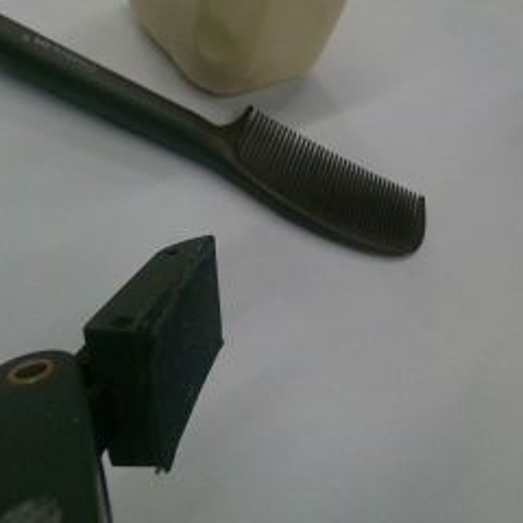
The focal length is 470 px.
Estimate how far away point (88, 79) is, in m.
0.195
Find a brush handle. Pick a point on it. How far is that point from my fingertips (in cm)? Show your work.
Where the fingertips would meet: pixel (373, 270), depth ≈ 11.2 cm
Brush handle: pixel (11, 44), depth ≈ 18.7 cm
Forward = object depth - fingertip depth = 18.7 - 11.2 = 7.5 cm
Right of the fingertips ≈ -13.7 cm
Down from the fingertips ≈ -8.8 cm
Total distance = √(forward² + right² + down²) = √(7.5² + (-13.7)² + (-8.8)²) = 17.9 cm
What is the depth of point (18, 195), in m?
0.177
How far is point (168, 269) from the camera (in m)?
0.086
